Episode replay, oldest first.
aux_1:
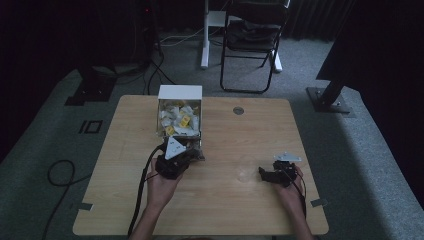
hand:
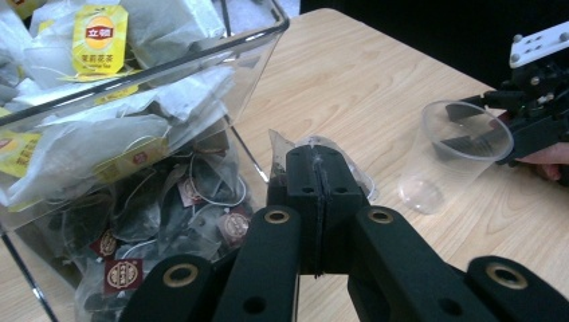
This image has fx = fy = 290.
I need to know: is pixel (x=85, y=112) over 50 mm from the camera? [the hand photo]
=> Yes
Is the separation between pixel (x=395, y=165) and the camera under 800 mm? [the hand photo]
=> Yes
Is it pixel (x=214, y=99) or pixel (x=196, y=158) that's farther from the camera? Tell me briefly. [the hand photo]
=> Given pixel (x=214, y=99) and pixel (x=196, y=158), the farther one from the lens is pixel (x=196, y=158).
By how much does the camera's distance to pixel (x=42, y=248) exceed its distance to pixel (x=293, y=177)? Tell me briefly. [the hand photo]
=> Measured from the camera, pixel (x=42, y=248) sits behind pixel (x=293, y=177) by 78 mm.
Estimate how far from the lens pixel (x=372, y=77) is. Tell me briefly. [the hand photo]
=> The camera sees pixel (x=372, y=77) at a depth of 444 mm.
